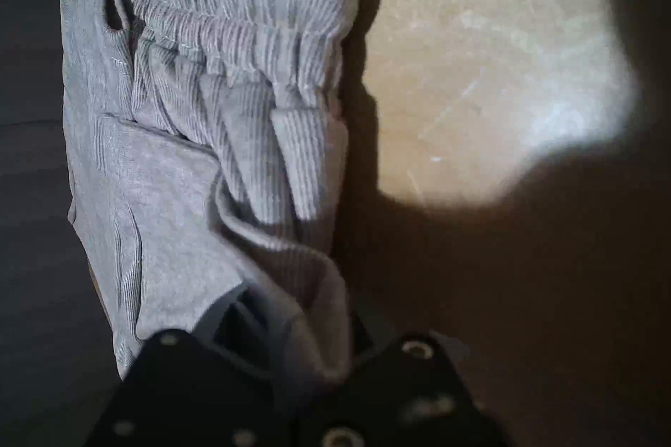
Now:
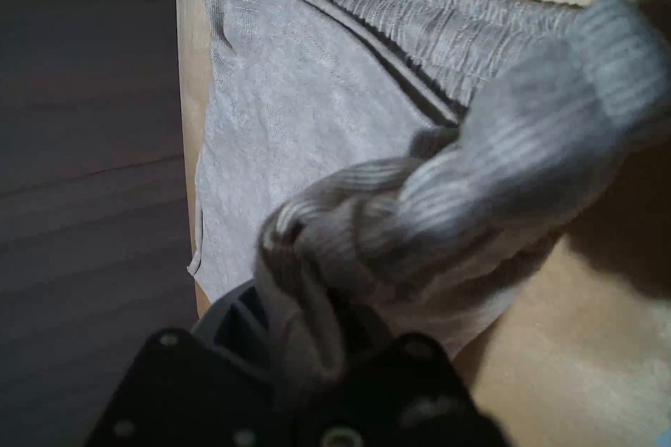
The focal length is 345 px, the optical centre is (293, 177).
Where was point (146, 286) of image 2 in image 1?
[58, 250]
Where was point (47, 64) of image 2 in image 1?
out of view
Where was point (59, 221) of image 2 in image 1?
out of view
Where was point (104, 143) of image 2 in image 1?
[20, 95]
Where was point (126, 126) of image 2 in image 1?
[44, 79]
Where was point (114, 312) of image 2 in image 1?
[23, 274]
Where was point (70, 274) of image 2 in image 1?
out of view
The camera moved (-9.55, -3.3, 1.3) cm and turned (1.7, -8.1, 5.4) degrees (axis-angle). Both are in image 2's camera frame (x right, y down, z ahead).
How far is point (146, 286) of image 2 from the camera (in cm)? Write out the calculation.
Same point in image 1: (58, 250)
Lens distortion: too large to triangulate
Depth ≈ 121.4 cm
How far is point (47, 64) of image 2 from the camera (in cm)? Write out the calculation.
Same point in image 1: out of view, so can't triangulate
Depth ≈ 71.8 cm
